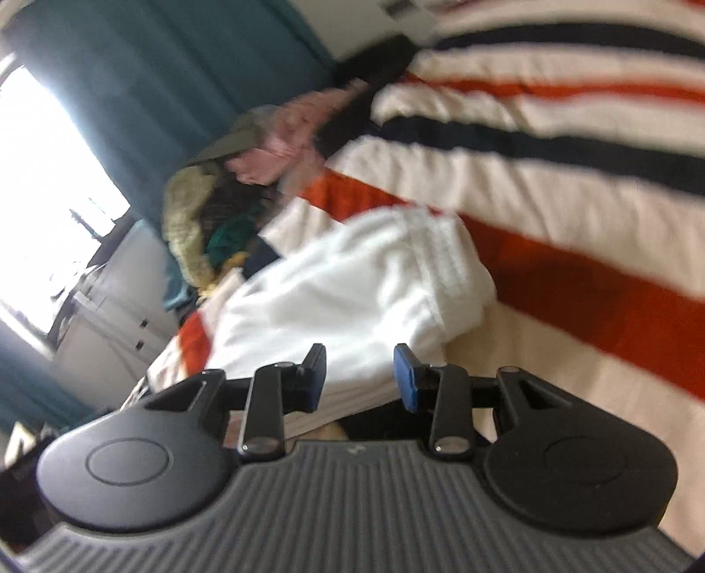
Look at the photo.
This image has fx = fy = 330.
Determine whether pixel x=307, y=299 is positioned farther from the camera than pixel x=479, y=295. Reply YES or NO.
YES
How far off is pixel x=146, y=257 from whoever took this picture? A rough figure will do.
146 centimeters
Which is closer to where the photo was taken from, pixel x=369, y=308 or pixel x=426, y=171?
Pixel x=369, y=308
how far pixel x=426, y=171 from pixel x=369, y=308
A rough figure will do.
29 centimeters
